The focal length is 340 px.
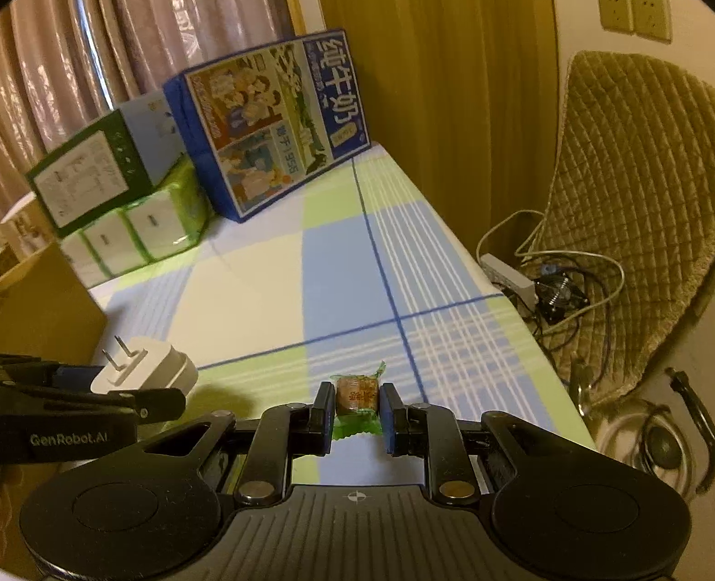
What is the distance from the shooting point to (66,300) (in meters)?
0.281

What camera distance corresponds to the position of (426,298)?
0.281 meters

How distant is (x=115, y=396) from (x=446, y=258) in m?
0.284

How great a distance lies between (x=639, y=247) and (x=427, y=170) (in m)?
0.449

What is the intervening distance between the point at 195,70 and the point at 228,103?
6.6cm

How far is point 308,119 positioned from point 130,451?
500 millimetres

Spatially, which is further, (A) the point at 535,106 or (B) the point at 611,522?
(A) the point at 535,106

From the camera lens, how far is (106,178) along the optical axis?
344 millimetres

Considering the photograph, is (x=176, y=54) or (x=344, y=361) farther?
(x=176, y=54)

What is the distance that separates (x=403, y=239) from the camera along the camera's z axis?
0.348 metres

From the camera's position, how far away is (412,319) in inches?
10.51

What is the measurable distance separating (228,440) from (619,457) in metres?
0.392

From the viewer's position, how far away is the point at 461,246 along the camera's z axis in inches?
12.75

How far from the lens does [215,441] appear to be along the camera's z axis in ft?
0.233

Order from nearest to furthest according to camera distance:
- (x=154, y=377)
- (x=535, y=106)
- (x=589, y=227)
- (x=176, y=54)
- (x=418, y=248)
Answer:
(x=154, y=377) < (x=418, y=248) < (x=589, y=227) < (x=535, y=106) < (x=176, y=54)

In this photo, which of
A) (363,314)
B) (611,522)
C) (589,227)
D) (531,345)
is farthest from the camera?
(589,227)

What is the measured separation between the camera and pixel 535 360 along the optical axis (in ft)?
0.706

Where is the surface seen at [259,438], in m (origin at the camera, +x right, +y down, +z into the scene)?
(-0.023, 0.035, 0.074)

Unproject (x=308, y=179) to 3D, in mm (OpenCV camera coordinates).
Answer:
(-75, -172, 507)

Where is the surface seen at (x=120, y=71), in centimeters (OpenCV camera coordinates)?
(-95.4, -91.0, 92.2)

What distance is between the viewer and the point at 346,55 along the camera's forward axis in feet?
1.508

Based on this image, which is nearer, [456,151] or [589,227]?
[589,227]

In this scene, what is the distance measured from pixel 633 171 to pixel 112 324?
823 mm
